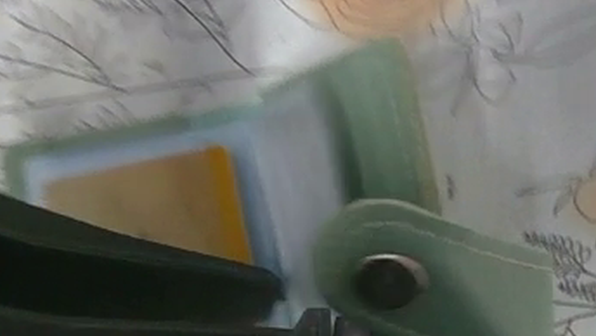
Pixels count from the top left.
Which object, point (x=345, y=161) or point (x=198, y=149), has more distance to the camera?
A: point (x=198, y=149)
B: point (x=345, y=161)
Answer: A: point (x=198, y=149)
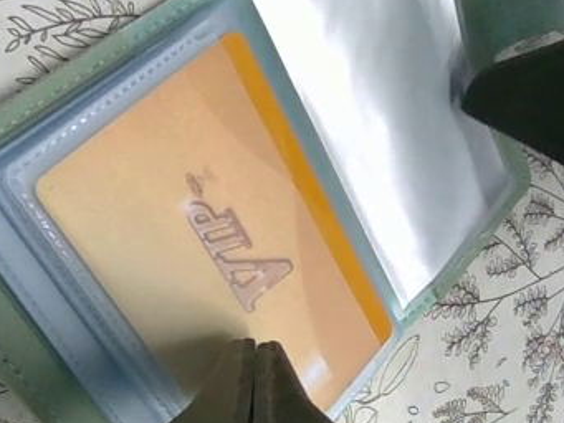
Which object, point (x=105, y=337) or point (x=315, y=129), has more distance to the camera?
A: point (x=315, y=129)
B: point (x=105, y=337)
Answer: A: point (x=315, y=129)
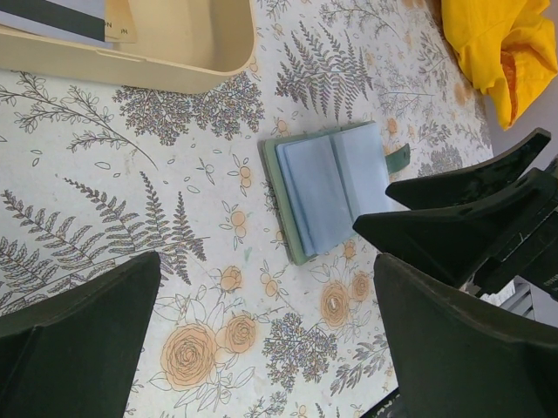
Which object, point (x=538, y=215) or point (x=415, y=212), has more distance to the camera?
A: point (x=538, y=215)
B: point (x=415, y=212)
Answer: B: point (x=415, y=212)
